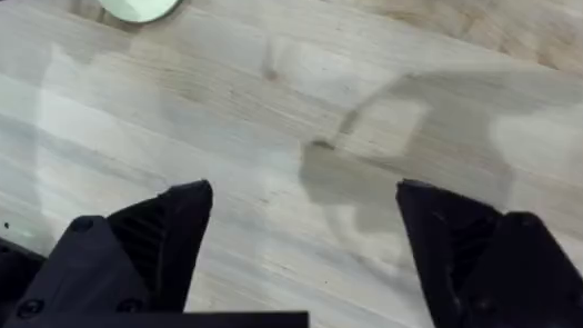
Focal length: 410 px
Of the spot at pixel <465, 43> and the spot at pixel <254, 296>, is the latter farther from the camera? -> yes
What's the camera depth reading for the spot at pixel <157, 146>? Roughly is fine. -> 45 centimeters
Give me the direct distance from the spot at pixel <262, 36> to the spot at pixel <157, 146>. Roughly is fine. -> 17 centimeters
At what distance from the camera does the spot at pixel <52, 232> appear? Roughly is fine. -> 50 centimeters
